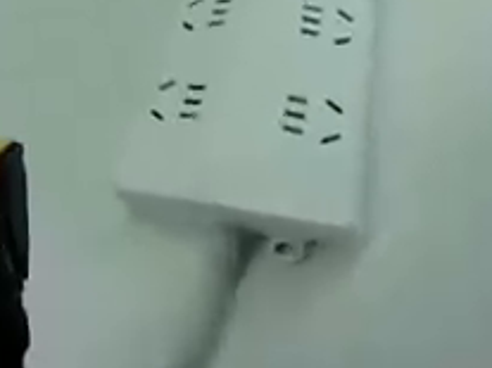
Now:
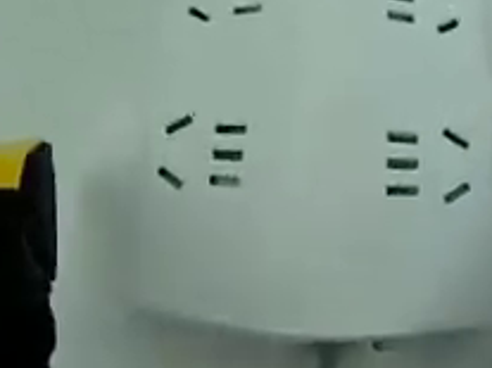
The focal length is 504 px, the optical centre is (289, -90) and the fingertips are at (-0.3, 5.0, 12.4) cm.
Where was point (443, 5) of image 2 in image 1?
[340, 28]
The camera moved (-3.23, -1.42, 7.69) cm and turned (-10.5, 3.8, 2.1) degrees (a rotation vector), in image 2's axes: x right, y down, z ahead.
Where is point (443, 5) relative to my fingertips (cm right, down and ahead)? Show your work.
In image 1: (340, 28)
Lens distortion: small
Corrected for the turn = (340, 28) rotated by (10.5, -3.8, -2.1) degrees = (308, -68)
Shift in x = 308 − 443 = -135 px
Pixels from centre = 308 − 289 = 19 px
Depth = (focal length × move right − pixels from centre × move ahead) / shift = (504 × (-3.23) − 19 × 7.69) / (-135) = (-1627.92 − 146.11) / (-135) = -1774.03 / (-135) = 13.1 cm
Right of the camera ≈ 4.2 cm
Down from the camera ≈ 2.6 cm
From the fingertips = (right, down, depth) − fingertips = (4.2, 2.6, 13.1) − (-0.3, 5.0, 12.4) = (4.5, -2.4, 0.7) cm
Between the fingers? no
